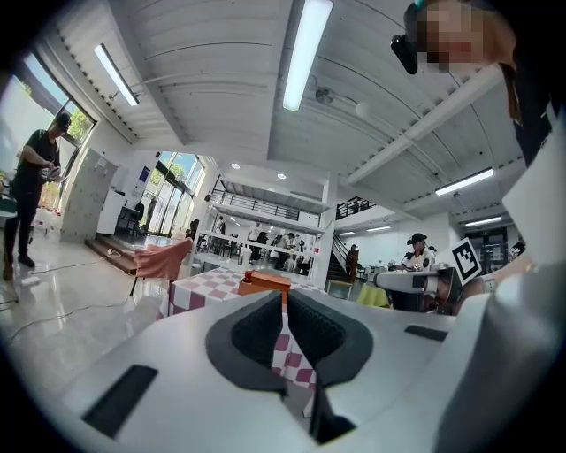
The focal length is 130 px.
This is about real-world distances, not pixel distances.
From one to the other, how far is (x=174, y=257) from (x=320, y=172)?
3.02 m

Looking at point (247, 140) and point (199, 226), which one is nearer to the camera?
point (199, 226)

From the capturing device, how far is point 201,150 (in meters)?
2.42

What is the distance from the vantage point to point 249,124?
6.259 feet

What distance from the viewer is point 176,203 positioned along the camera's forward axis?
502.2cm

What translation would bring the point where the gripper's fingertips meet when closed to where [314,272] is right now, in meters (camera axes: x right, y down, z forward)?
(0.574, 0.843, 2.313)

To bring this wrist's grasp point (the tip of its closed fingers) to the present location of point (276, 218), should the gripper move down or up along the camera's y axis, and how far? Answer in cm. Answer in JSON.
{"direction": "up", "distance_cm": 16.7}

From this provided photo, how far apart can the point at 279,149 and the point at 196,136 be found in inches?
73.23

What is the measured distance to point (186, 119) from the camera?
176.8 cm

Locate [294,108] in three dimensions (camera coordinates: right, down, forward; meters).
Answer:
(0.118, -1.338, 1.228)

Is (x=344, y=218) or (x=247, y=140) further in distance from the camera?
(x=344, y=218)

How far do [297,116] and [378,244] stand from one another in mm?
5600

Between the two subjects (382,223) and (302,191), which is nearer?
(382,223)

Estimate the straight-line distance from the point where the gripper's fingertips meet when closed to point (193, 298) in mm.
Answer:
522

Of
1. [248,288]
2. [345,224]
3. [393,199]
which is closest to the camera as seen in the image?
[248,288]

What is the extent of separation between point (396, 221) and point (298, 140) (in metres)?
4.85

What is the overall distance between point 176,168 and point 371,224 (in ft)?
28.18

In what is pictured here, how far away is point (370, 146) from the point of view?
5.965 ft

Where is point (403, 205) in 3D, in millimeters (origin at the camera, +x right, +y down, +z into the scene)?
(3506, -589, 3112)

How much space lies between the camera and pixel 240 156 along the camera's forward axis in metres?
2.54

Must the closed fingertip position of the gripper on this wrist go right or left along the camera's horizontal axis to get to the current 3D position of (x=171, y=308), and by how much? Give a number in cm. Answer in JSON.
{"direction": "left", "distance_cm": 46.2}

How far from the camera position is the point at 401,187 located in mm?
2502

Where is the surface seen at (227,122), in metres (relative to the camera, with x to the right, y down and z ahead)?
(-0.980, -1.814, 1.897)

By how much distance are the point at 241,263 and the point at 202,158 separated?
748.6 cm

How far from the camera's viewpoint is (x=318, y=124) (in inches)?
67.47

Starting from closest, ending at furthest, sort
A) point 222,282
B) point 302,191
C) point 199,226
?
point 222,282 → point 199,226 → point 302,191

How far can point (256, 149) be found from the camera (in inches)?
101.15
